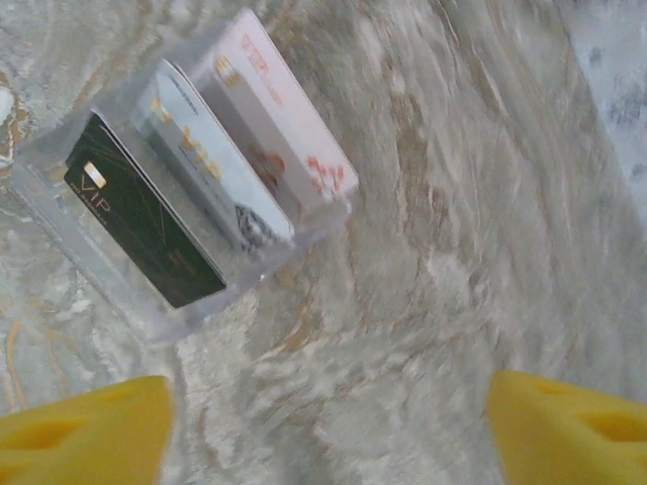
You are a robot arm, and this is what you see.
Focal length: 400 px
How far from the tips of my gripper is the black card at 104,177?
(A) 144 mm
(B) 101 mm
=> A
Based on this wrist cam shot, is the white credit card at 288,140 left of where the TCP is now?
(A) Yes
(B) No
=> A
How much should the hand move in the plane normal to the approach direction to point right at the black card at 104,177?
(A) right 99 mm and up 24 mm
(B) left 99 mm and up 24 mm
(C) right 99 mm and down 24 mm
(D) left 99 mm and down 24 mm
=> B
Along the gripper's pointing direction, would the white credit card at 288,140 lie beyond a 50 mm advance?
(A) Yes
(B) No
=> A
